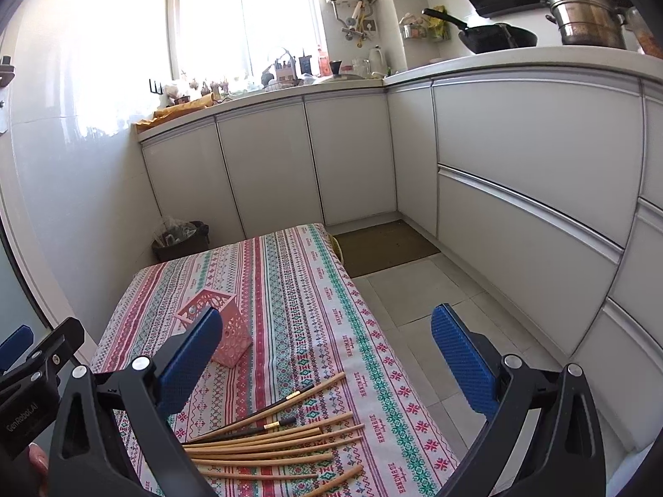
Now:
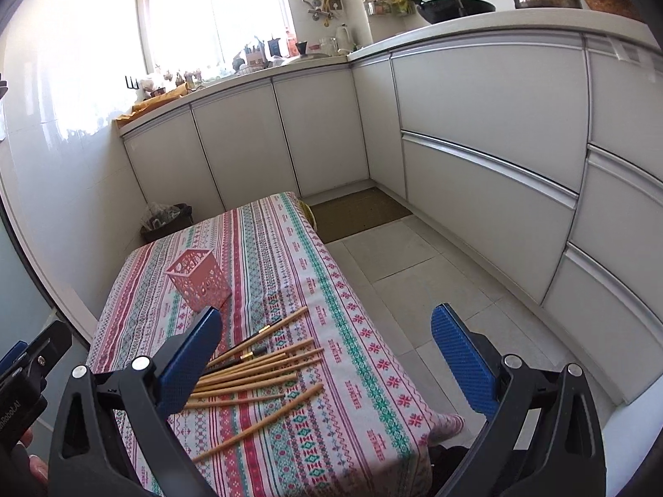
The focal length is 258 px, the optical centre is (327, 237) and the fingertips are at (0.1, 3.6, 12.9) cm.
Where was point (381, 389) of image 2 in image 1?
[428, 472]
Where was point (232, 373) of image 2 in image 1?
[254, 444]
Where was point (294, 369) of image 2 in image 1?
[330, 448]
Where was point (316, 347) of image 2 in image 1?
[355, 423]
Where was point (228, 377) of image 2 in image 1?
[248, 449]
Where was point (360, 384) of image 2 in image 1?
[406, 467]
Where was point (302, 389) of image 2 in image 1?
[339, 471]
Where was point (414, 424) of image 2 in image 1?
out of view
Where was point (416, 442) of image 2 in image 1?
out of view
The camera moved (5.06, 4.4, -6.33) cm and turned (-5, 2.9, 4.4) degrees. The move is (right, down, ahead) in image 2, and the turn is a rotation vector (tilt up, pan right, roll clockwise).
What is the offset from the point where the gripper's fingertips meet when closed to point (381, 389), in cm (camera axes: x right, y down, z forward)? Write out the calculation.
In image 1: (428, 472)
Lens distortion: too large to triangulate
Estimated depth ≈ 25.4 cm
Right of the camera ≈ 6.2 cm
Down from the camera ≈ 17.5 cm
Offset = (right, down, depth) − fingertips = (6.2, 17.5, 25.4) − (0.1, 3.6, 12.9) = (6.1, 13.9, 12.5) cm
Would closing now pinch that exact spot? no
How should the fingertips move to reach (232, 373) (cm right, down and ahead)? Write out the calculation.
In image 1: (254, 444)
Lens distortion: too large to triangulate
Estimated depth ≈ 30.3 cm
Right of the camera ≈ -13.1 cm
Down from the camera ≈ 18.8 cm
Offset = (right, down, depth) − fingertips = (-13.1, 18.8, 30.3) − (0.1, 3.6, 12.9) = (-13.2, 15.2, 17.4) cm
Would closing now pinch that exact spot? no
